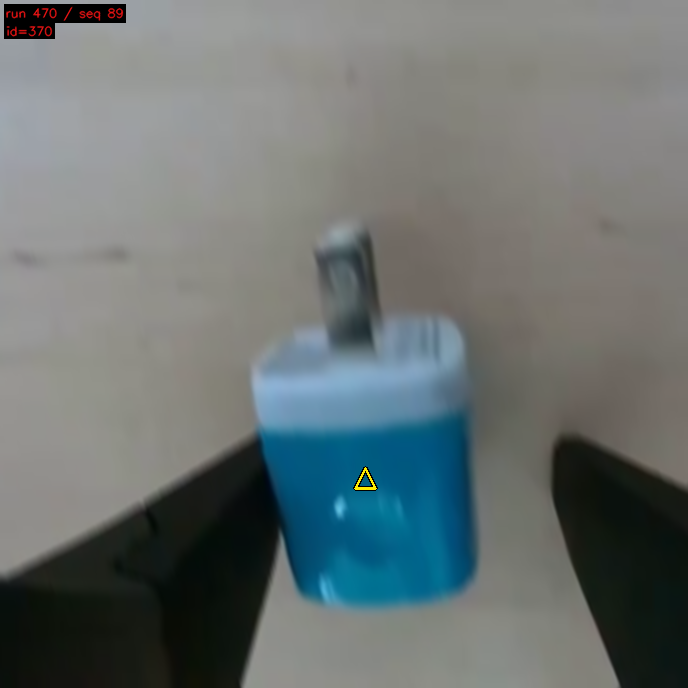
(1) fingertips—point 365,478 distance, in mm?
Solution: 32
